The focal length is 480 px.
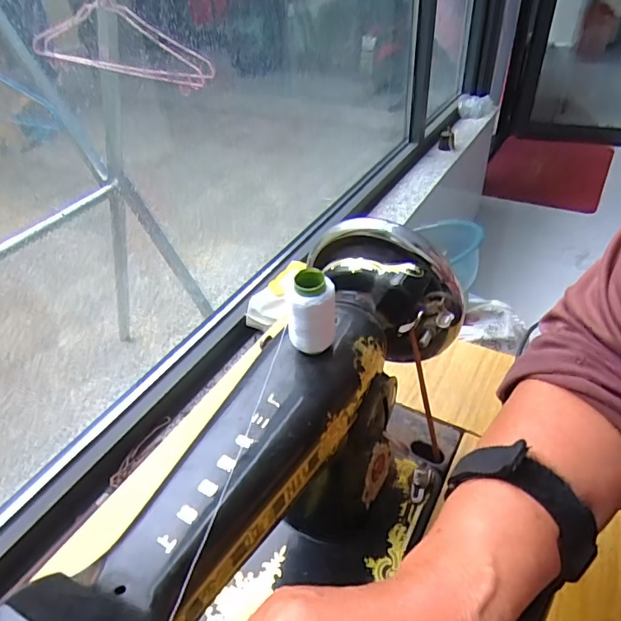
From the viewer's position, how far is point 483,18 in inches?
63.33

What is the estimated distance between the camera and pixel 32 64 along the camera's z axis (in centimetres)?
120.6

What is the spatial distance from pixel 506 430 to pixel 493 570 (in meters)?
0.08

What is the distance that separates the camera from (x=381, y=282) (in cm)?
33.5

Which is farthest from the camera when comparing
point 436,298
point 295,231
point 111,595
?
point 295,231

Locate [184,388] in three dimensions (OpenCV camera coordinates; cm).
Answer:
(-22.1, 13.6, 83.6)

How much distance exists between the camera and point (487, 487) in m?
0.23

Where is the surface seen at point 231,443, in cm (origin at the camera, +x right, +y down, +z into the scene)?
(-4.3, 7.2, 25.9)

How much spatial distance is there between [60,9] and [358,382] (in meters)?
1.20

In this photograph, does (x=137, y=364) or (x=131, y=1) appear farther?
(x=137, y=364)

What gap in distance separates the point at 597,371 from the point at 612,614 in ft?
0.64

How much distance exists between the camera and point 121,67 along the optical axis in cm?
114.9

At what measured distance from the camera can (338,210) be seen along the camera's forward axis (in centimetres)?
127.9

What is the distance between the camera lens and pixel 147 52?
1.04 meters

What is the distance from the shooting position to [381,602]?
18.9cm

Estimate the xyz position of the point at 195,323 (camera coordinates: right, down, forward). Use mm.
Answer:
(-486, 54, 2020)

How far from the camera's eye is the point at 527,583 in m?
0.20

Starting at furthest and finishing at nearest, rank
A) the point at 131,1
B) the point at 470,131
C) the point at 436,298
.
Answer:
the point at 470,131 > the point at 131,1 > the point at 436,298

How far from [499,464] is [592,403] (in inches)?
2.64

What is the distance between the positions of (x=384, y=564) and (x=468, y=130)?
171.8 centimetres

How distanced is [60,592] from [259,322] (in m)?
0.73

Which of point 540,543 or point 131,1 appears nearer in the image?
point 540,543

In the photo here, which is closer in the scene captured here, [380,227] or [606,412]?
[606,412]
